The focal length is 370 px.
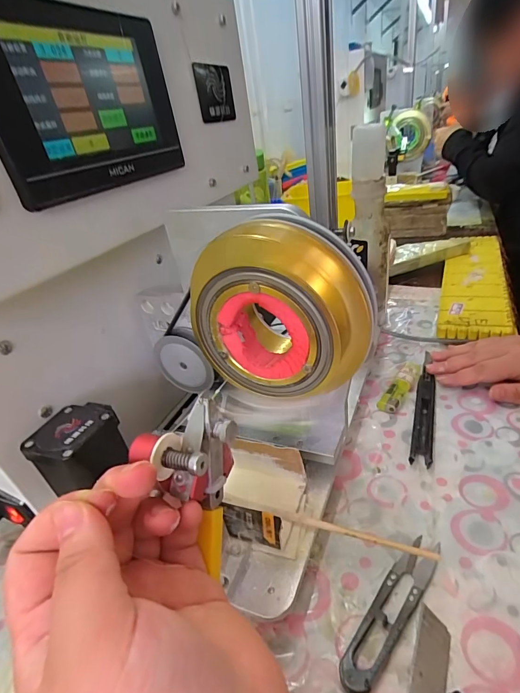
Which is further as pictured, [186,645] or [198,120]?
[198,120]

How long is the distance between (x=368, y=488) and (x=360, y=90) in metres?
1.038

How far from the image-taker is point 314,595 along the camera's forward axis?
228 mm

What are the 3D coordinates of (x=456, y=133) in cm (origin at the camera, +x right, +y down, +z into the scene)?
(56.5, -60.1, 106.3)

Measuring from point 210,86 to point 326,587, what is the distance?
0.388m

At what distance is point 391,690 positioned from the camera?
18.1 cm

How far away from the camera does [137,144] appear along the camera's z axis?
26.3cm

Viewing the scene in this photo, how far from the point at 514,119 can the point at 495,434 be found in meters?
1.038

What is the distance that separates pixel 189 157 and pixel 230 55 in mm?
115

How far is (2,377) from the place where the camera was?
0.234 m

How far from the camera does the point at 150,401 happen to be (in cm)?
35.1

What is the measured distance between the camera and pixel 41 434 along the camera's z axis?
0.774 ft

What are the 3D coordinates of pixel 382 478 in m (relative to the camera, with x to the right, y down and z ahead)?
(0.102, 0.110, 0.294)

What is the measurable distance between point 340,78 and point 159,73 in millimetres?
793

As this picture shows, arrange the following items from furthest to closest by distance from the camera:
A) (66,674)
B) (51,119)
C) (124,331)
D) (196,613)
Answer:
1. (124,331)
2. (51,119)
3. (196,613)
4. (66,674)

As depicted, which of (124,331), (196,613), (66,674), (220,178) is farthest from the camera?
(220,178)

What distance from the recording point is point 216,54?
0.334m

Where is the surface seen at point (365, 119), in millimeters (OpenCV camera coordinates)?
(297, -618, 1052)

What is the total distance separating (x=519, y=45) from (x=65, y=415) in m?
1.359

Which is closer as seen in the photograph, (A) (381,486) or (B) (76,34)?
(B) (76,34)

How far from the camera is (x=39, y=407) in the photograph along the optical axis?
0.256 m

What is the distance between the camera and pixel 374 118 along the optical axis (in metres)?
1.088

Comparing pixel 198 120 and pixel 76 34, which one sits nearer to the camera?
pixel 76 34
